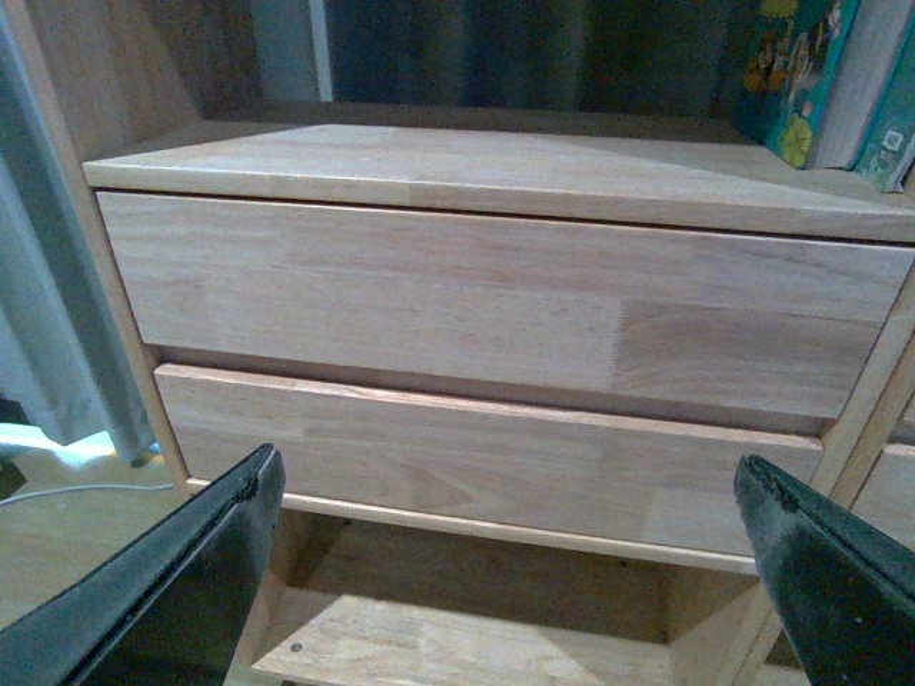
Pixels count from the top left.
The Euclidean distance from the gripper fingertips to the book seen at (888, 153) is 0.404 m.
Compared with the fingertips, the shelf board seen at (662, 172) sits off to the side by 0.135 m to the right.
